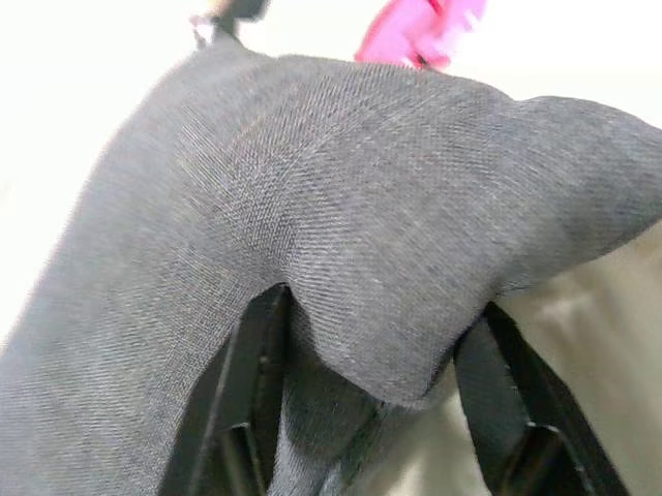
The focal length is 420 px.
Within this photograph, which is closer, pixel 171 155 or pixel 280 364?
pixel 280 364

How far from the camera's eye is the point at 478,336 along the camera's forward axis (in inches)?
3.25

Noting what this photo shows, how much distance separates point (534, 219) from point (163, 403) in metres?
0.097

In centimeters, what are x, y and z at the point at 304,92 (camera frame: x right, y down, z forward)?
(-0.7, -3.7, 10.4)

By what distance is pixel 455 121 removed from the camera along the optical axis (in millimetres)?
91

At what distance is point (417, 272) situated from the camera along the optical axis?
8.2cm

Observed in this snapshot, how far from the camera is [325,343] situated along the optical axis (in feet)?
0.294

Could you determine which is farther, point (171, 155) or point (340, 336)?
point (171, 155)

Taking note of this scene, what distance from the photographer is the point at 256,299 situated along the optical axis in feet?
0.297

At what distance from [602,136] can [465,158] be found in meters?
0.026

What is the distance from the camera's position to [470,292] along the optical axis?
0.081 meters

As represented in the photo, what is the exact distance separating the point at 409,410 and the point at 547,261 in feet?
0.170

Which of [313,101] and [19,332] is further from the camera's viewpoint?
[19,332]

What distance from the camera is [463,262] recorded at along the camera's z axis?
81mm

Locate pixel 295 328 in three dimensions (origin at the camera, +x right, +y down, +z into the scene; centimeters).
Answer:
(-0.8, 1.9, 9.6)

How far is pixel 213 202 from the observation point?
10.8 centimetres

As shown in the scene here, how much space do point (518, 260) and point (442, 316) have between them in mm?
19

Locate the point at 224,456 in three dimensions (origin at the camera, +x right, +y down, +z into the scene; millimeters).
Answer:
(-17, 34, 67)

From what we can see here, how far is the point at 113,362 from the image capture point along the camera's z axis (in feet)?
0.376

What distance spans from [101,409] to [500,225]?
110 mm

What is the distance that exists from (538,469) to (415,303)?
0.034 m
